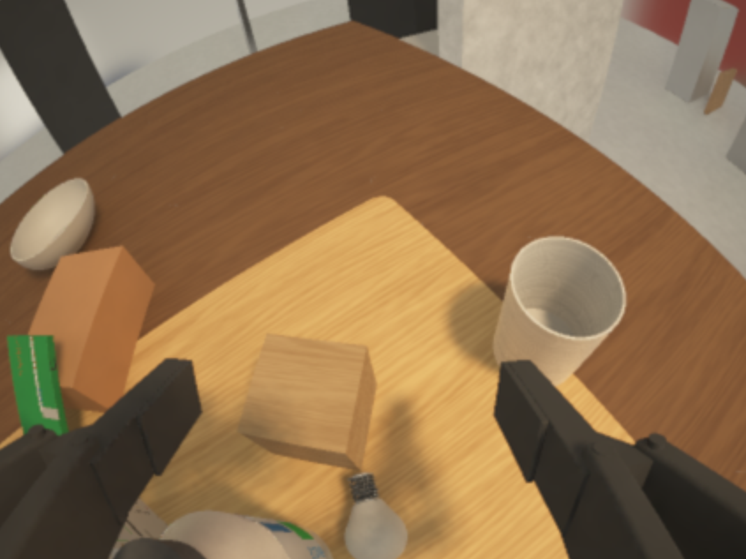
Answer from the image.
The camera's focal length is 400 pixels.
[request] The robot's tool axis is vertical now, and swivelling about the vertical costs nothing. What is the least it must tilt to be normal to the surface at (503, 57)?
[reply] ~90 deg.
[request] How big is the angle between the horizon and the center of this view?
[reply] ~54 deg.
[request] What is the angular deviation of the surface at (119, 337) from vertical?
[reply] ~0 deg.
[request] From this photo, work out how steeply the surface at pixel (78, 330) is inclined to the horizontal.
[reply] ~1 deg.
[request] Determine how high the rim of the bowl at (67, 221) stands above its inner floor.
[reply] ~36 mm.
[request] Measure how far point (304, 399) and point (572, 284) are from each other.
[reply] ~154 mm.
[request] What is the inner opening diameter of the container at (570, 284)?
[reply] ~55 mm.
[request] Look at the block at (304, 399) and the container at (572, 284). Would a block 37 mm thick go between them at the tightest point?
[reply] Yes.
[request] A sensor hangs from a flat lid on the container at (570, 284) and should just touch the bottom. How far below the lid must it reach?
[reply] ~64 mm.
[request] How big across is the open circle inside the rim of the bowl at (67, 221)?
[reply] ~102 mm.
